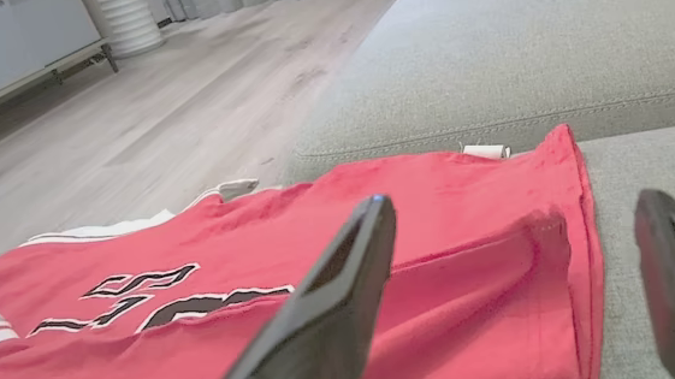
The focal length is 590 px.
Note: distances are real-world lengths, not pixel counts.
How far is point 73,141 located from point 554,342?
7.457 feet

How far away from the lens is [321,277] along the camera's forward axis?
3.72 inches

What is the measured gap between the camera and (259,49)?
2719mm

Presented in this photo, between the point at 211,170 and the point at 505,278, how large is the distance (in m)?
1.441

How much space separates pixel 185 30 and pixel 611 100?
3.512 m

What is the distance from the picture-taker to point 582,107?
0.500m

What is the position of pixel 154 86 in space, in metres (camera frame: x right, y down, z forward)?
(-0.713, -0.424, 2.668)

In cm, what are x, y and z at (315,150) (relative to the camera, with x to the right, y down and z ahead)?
(-1.9, -3.8, 61.4)

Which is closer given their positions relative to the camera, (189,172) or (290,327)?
(290,327)

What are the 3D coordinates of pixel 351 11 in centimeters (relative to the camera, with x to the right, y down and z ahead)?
(6.8, -85.8, 291.2)

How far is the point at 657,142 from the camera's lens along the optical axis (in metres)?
0.340

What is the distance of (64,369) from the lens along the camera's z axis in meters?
0.304

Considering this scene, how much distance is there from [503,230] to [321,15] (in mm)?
2975

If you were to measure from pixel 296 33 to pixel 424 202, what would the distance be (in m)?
2.614

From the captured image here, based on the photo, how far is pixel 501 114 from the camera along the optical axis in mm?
533

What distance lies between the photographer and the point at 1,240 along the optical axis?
1.658 metres

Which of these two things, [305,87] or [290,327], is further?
[305,87]

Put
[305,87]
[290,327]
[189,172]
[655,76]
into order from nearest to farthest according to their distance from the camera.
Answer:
[290,327] → [655,76] → [189,172] → [305,87]

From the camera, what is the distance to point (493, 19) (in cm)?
69.3

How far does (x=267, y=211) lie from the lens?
0.415 metres

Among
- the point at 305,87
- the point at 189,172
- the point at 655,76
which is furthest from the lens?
the point at 305,87

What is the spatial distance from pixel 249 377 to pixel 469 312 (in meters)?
0.160

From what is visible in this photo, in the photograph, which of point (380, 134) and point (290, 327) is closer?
point (290, 327)
